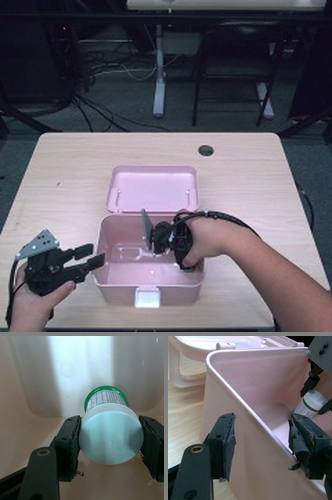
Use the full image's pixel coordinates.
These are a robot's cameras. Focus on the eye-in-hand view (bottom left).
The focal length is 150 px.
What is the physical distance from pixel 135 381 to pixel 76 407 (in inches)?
2.66

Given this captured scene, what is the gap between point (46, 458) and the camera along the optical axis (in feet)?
0.213

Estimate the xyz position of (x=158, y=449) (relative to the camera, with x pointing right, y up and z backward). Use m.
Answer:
(0.035, -0.015, -0.065)

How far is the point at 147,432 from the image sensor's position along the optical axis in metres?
0.075

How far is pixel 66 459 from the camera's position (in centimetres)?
7.1

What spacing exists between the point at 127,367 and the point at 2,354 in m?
0.116

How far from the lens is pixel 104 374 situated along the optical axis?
0.474 ft

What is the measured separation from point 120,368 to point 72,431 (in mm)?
95

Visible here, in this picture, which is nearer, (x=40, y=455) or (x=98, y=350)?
(x=40, y=455)

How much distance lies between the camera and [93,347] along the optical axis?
0.439ft

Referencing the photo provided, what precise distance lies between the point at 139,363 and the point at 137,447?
0.095m

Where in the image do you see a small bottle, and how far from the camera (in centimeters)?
(110, 438), 7.3 centimeters

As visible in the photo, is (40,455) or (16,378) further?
(16,378)

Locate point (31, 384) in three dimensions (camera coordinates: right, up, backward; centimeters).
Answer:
(-5.0, 3.3, -15.4)

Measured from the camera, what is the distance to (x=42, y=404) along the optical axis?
0.534 ft

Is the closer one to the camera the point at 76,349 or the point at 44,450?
the point at 44,450

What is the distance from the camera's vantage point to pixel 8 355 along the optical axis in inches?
5.58

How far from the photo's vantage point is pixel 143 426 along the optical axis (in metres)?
0.079
